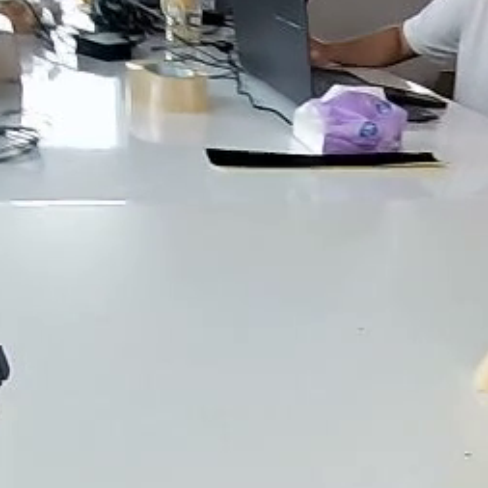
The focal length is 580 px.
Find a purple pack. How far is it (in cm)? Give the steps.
Pixel: (350, 122)
Opposite edges: (292, 119), (406, 119)
Span in the image = 406 - 292 = 114 px
Physical span ≈ 14.5 cm
Depth = focal length × physical span / span in the image = 580 × 14.5 / 114 = 73.8 cm
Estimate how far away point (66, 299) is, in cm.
39.2
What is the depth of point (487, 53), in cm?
113.6
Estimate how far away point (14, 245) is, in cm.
44.4
